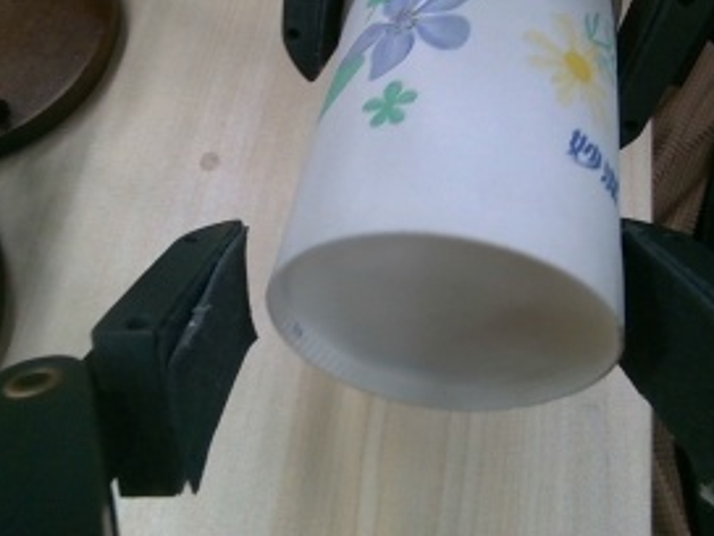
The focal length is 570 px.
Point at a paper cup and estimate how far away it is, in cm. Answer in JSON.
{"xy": [447, 292], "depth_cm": 7.9}
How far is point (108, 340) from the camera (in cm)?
6.5
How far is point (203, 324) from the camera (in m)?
0.08
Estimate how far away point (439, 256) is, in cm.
7.3
